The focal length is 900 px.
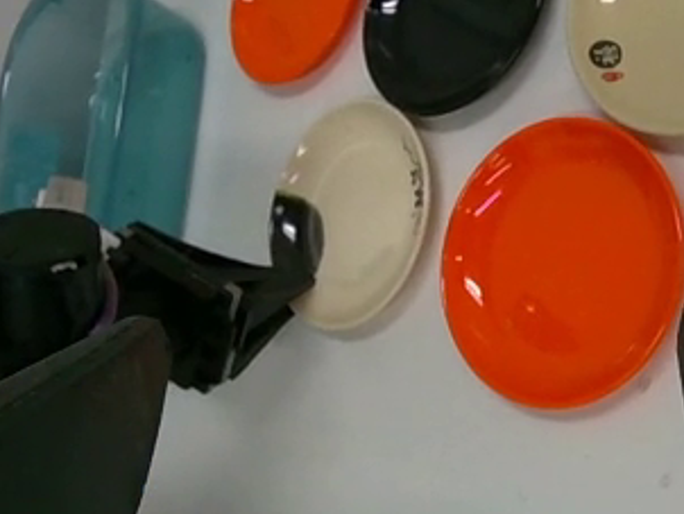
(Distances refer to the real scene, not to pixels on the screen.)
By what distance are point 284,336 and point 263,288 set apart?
8.0 centimetres

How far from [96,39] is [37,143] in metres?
0.124

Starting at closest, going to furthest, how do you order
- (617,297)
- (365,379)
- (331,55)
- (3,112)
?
(617,297) → (365,379) → (331,55) → (3,112)

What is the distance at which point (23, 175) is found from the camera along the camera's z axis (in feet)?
2.881

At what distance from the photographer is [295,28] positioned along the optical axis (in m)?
0.663

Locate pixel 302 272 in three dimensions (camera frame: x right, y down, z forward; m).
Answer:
(-0.025, 0.010, 0.598)

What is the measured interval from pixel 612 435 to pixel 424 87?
23.8 centimetres

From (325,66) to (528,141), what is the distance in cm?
21.2

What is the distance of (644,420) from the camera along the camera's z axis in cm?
41.5

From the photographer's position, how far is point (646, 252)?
1.374 ft

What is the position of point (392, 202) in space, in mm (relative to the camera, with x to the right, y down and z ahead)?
(33, -35, 567)

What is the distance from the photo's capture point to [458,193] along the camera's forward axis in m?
0.526

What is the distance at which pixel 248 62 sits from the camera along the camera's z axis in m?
0.690

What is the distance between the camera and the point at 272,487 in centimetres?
61.6

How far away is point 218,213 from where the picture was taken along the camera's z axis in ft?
2.351

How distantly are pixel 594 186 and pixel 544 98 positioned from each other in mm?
68

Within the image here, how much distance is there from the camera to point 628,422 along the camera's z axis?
1.381 feet

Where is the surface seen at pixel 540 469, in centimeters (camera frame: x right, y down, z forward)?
(10.2, 10.9, 45.5)

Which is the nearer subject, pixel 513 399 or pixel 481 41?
pixel 513 399

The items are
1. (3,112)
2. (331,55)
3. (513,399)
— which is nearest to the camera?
(513,399)

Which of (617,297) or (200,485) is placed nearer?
(617,297)

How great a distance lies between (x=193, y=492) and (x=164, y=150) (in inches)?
10.55

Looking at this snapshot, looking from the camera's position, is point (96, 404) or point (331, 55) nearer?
point (96, 404)
